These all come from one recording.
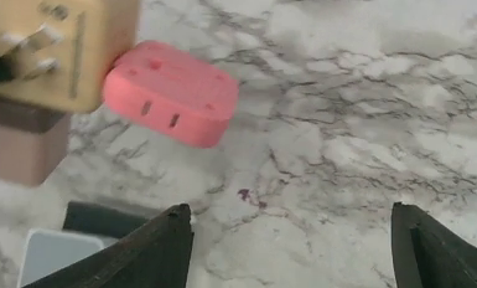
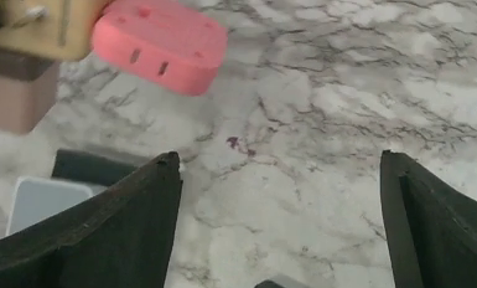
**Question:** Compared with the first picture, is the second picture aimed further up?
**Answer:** no

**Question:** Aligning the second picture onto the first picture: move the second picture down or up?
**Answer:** down

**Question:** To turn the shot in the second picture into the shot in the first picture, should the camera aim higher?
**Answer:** yes

